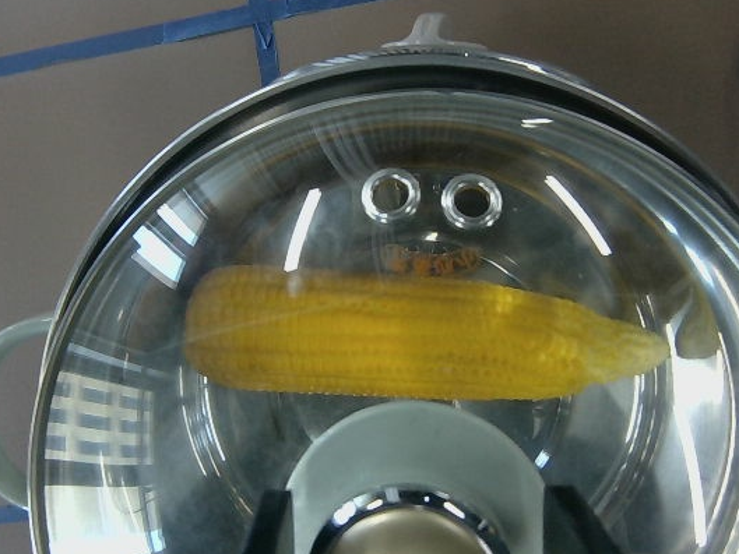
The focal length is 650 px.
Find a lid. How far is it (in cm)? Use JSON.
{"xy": [435, 196], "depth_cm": 22.7}
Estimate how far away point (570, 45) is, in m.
0.303
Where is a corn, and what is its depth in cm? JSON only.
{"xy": [310, 330], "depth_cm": 23.3}
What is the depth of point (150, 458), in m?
0.232
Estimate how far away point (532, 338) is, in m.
0.228
